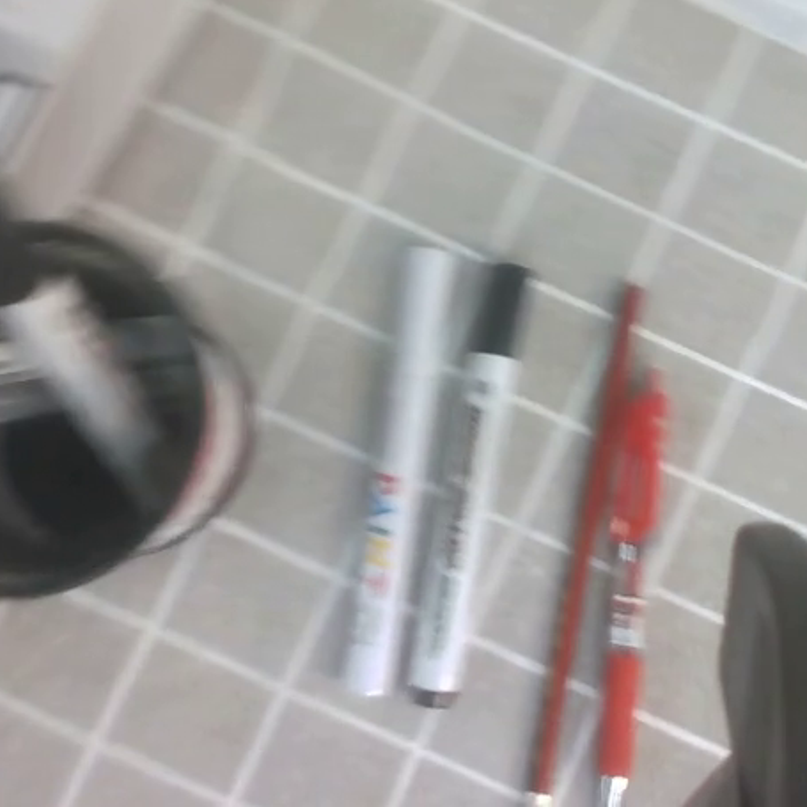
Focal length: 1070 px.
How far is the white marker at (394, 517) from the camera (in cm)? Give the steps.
Physical size ≈ 14.6 cm
Edges: (368, 695), (434, 249)
Size in the image = √((434 - 368)² + (695 - 249)²) = 451 px
Depth = focal length × physical size / size in the image = 1070 × 14.6 / 451 = 34.6 cm
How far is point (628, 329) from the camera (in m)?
0.364
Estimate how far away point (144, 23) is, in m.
0.365
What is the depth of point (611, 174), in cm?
37.2
